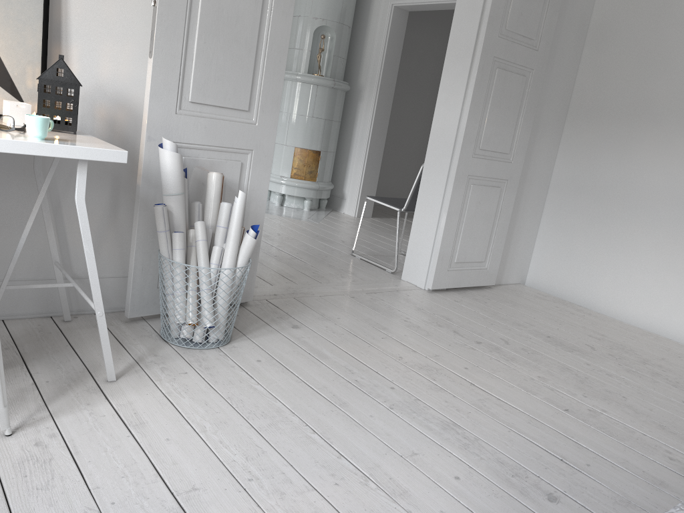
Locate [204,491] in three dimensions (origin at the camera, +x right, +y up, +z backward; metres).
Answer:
(-0.35, -0.61, -1.52)

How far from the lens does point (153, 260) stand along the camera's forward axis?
2.49 m

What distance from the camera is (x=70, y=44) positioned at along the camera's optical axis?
221cm

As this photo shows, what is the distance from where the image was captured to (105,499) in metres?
1.43

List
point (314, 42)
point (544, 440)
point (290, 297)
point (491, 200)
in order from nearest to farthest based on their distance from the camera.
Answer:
1. point (544, 440)
2. point (290, 297)
3. point (491, 200)
4. point (314, 42)

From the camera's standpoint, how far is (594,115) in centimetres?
412

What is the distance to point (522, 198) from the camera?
4232mm

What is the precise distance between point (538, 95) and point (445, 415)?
2.56 meters

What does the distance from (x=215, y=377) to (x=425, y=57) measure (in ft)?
20.1

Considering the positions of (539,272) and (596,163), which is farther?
(539,272)

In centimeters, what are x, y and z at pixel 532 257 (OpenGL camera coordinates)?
(145, -2, -452)

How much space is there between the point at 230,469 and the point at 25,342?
3.42ft

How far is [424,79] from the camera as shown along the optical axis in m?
7.44

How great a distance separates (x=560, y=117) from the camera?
13.9ft

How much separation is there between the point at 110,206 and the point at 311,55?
3.87m

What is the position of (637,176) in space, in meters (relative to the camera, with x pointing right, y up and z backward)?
(1.95, 0.52, -3.90)

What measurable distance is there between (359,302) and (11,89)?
198cm

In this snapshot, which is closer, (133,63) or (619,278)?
(133,63)

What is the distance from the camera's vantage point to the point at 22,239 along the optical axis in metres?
1.96

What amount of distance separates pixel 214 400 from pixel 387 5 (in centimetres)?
495

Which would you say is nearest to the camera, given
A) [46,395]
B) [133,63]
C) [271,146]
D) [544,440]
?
[46,395]

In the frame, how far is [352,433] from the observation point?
1.93m

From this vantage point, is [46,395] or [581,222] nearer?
[46,395]
